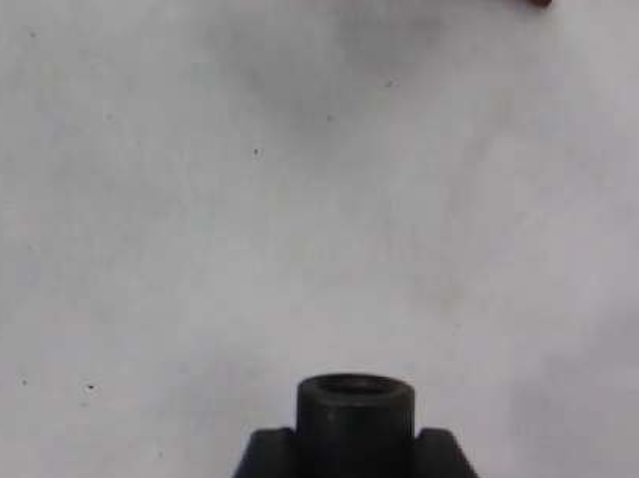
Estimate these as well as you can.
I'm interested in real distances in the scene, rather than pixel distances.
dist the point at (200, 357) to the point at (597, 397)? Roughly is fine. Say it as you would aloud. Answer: Fifteen centimetres.
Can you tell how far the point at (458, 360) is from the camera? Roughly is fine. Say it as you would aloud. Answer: Thirty centimetres.
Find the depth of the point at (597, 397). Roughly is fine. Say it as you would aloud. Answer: Twenty-nine centimetres.
